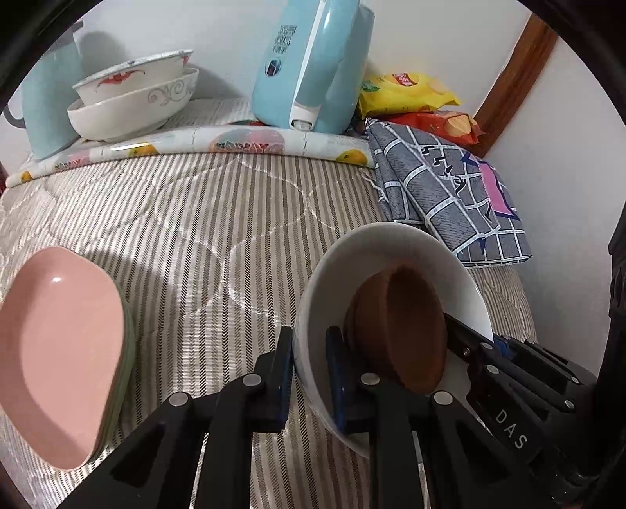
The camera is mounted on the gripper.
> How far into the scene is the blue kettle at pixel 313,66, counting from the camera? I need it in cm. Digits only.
16
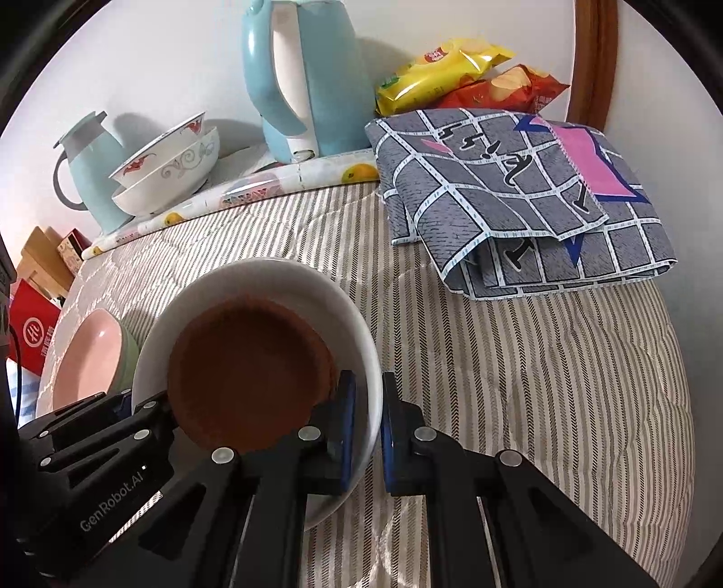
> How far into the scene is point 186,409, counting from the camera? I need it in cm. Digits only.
9
